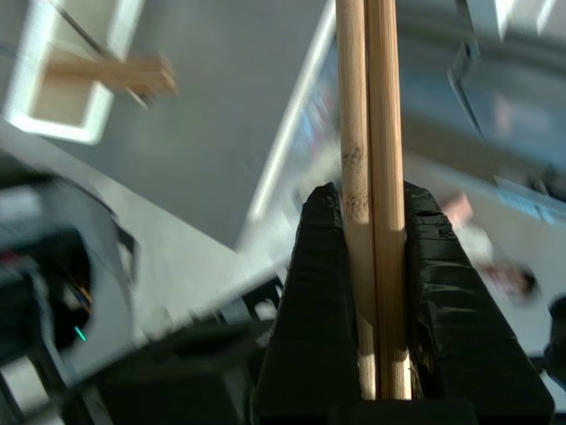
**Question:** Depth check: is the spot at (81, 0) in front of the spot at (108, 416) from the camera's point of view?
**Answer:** Yes

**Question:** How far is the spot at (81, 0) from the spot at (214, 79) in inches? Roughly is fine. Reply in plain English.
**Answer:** ~6 inches

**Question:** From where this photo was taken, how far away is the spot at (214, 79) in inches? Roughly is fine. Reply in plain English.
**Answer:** It's 16 inches away.

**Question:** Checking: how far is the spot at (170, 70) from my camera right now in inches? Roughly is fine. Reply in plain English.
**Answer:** About 17 inches from the camera.

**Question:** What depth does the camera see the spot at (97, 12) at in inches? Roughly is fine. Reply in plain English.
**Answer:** It's about 18 inches away.

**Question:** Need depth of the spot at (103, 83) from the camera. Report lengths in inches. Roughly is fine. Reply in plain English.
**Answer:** Maybe 18 inches.

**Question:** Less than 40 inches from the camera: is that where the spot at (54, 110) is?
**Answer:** Yes

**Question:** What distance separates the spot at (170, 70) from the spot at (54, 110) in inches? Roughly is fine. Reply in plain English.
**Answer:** My estimate is 5 inches.

